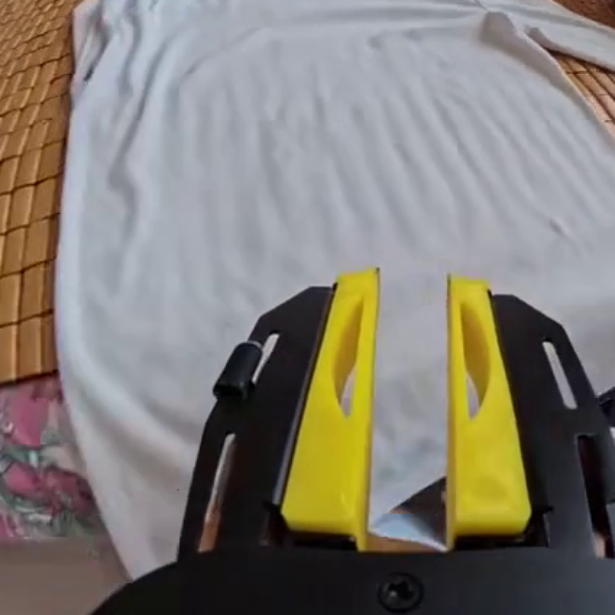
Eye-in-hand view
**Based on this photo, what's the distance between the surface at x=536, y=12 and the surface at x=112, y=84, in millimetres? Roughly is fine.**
roughly 488 millimetres

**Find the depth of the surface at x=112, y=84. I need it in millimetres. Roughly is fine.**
roughly 329 millimetres

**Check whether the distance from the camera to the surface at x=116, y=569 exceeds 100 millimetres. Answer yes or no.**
yes

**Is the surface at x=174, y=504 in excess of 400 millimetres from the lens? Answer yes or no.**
no

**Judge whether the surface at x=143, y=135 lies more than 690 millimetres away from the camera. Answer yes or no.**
no

